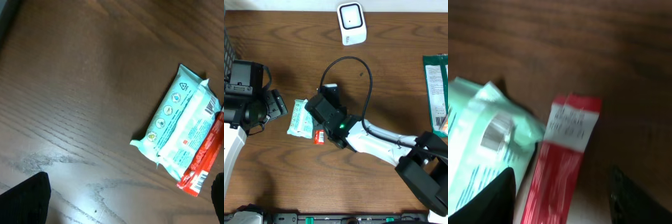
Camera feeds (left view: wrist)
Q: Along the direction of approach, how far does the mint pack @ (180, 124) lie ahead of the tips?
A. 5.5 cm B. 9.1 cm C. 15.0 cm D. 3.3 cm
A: C. 15.0 cm
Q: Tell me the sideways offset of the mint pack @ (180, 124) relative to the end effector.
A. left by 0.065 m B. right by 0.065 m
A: B. right by 0.065 m
